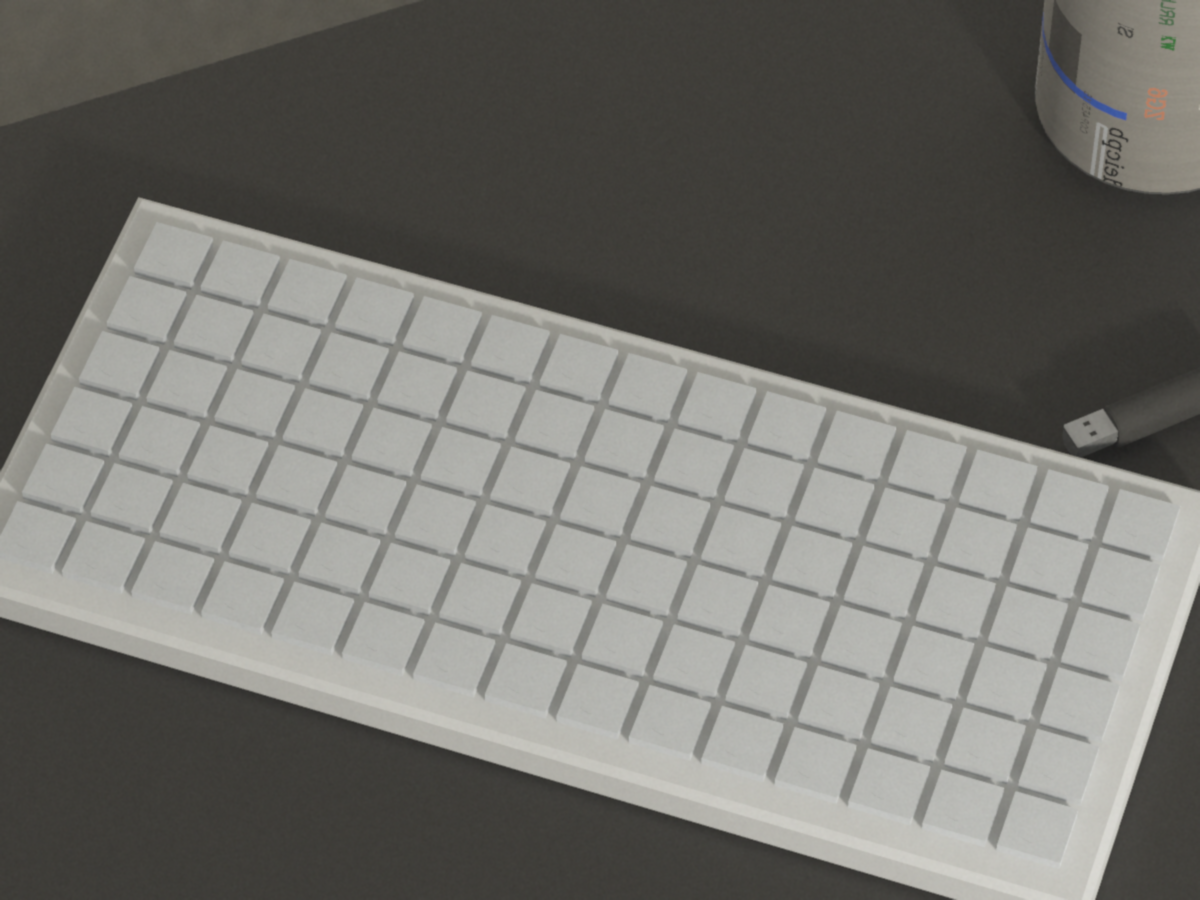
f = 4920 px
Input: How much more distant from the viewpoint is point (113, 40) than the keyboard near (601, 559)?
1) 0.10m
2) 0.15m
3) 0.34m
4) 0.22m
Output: 3) 0.34m
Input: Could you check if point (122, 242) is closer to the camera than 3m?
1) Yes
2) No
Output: 1) Yes
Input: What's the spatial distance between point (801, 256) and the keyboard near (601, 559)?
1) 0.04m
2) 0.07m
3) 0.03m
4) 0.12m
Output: 4) 0.12m
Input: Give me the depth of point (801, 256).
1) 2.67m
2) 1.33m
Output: 2) 1.33m
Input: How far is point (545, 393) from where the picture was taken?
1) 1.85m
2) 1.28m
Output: 2) 1.28m
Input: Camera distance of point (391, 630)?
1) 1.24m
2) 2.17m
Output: 1) 1.24m
